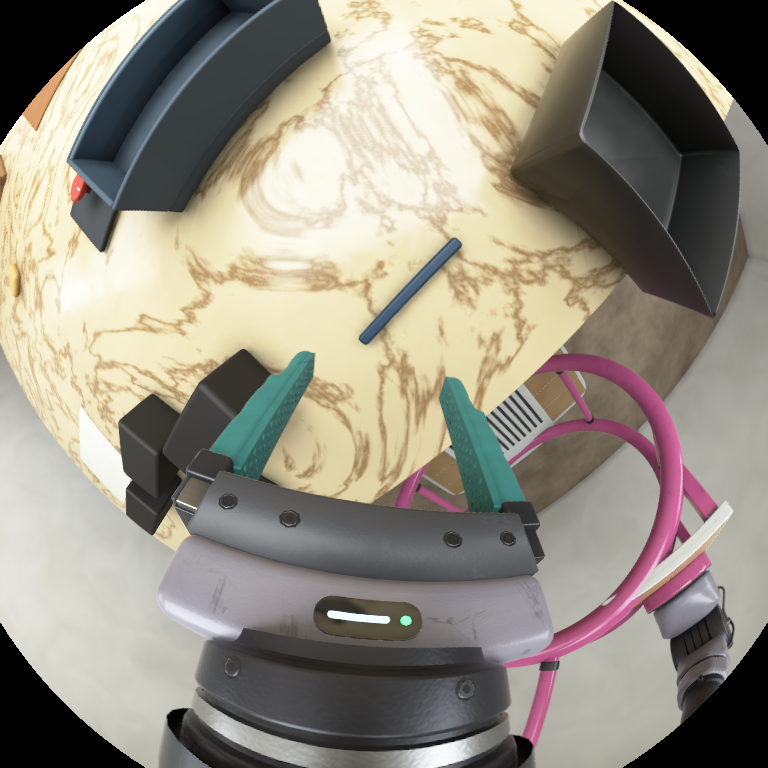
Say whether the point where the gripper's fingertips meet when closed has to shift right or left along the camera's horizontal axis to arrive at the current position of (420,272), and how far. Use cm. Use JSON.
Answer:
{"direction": "right", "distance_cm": 4.2}

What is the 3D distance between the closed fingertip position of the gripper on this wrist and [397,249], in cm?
17.5

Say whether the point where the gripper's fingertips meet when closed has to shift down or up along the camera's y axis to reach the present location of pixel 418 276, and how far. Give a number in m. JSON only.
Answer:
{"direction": "up", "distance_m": 0.109}

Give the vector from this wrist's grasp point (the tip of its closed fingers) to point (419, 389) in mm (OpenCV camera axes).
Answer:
(49, 12, 179)

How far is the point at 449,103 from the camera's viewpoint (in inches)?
7.21

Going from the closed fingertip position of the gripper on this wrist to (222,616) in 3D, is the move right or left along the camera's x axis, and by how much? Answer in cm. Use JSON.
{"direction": "left", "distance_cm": 2.4}

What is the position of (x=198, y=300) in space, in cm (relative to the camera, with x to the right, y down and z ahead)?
(-24.8, -11.2, 29.4)

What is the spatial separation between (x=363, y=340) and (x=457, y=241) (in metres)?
0.15

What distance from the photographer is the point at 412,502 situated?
1499 millimetres

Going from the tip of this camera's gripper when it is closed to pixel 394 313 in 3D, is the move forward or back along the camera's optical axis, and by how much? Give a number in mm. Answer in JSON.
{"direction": "forward", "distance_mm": 124}

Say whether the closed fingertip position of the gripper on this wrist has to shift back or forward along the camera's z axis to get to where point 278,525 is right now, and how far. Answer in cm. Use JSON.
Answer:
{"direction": "back", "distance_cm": 11.9}

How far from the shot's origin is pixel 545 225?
0.803 ft

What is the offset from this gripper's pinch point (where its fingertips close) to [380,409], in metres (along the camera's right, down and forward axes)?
(-0.002, 0.039, 0.193)

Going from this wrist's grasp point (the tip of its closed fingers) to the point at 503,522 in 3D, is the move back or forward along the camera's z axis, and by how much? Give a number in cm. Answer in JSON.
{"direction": "back", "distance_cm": 10.8}

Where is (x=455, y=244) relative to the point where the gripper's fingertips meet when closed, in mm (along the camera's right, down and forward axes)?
(79, -142, 87)

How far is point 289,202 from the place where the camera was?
24.5 cm

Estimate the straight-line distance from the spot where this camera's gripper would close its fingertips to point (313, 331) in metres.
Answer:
0.18

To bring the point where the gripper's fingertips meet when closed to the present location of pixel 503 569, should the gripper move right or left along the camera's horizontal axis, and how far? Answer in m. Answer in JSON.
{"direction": "right", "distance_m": 0.030}
